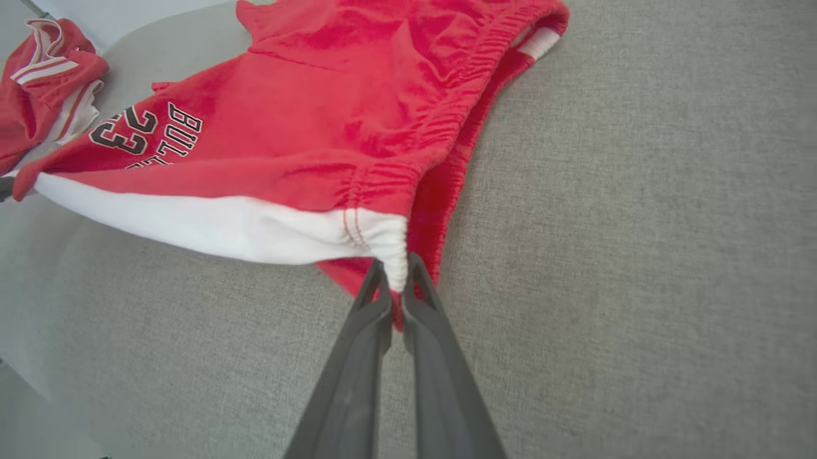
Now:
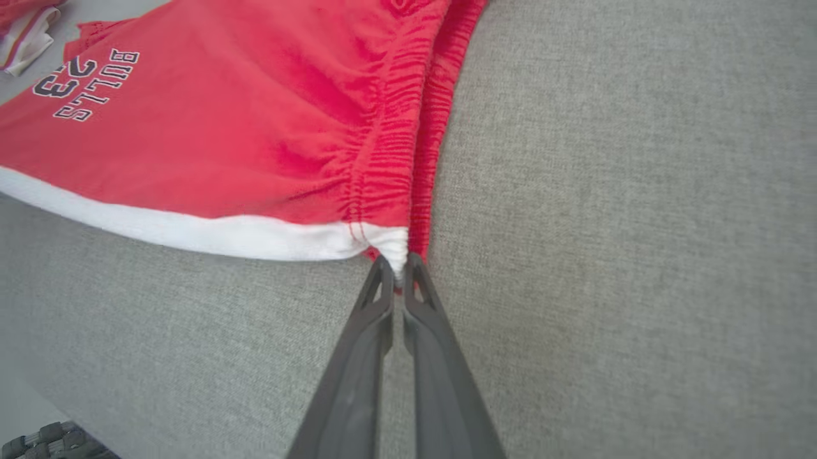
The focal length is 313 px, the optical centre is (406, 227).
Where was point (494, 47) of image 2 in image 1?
[506, 146]
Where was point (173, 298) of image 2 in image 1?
[225, 381]
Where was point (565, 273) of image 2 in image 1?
[575, 379]
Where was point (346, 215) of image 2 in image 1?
moved
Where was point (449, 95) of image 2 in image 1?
[465, 198]
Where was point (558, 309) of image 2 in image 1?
[569, 414]
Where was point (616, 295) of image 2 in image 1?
[623, 403]
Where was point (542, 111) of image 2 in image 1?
[552, 215]
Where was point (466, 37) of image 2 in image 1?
[479, 136]
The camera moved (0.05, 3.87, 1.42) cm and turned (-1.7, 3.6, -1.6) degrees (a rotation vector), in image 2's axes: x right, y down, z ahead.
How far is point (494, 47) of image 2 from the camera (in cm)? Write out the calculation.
Same point in image 1: (506, 146)
Lens distortion: small
Corrected for the turn = (506, 146) rotated by (1.7, -3.6, 1.6) degrees = (488, 140)
Disparity in y = 140 − 47 = 93 px
Pixels from centre = 140 − 227 = -87 px
Depth = (focal length × move down − pixels from centre × move ahead) ÷ disparity = (313 × 3.87 − (-87) × 1.42) ÷ 93 = (1211.31 − (-123.54)) ÷ 93 = 1334.85 ÷ 93 = 14.4 cm
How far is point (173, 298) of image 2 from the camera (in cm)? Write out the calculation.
Same point in image 1: (225, 381)
Lens distortion: small
Corrected for the turn = (225, 381) rotated by (1.7, -3.6, 1.6) degrees = (196, 370)
Disparity in y = 370 − 298 = 72 px
Pixels from centre = 370 − 227 = 143 px
Depth = (focal length × move down − pixels from centre × move ahead) ÷ disparity = (313 × 3.87 − 143 × 1.42) ÷ 72 = (1211.31 − 203.06) ÷ 72 = 1008.25 ÷ 72 = 14.0 cm
